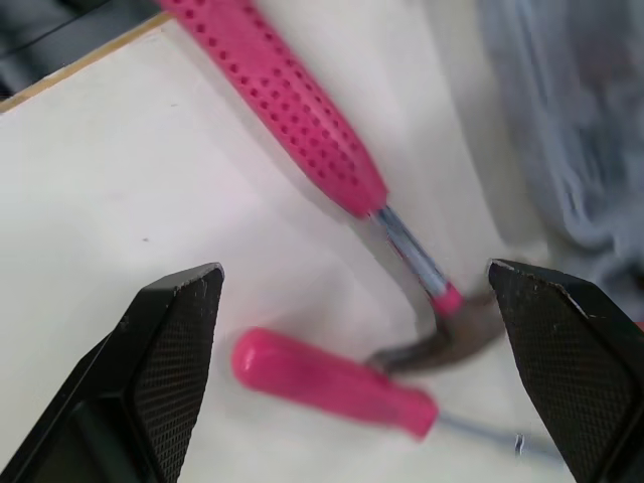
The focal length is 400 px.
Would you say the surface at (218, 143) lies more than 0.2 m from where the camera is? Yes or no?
No.
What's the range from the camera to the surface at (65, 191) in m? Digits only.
0.118
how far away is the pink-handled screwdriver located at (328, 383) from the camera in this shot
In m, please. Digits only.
0.137
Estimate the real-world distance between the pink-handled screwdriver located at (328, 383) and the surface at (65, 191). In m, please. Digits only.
0.104
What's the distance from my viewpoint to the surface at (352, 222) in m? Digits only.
0.140
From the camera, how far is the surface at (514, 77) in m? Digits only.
0.126
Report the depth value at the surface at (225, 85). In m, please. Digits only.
0.121
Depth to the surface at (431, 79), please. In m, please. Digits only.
0.130
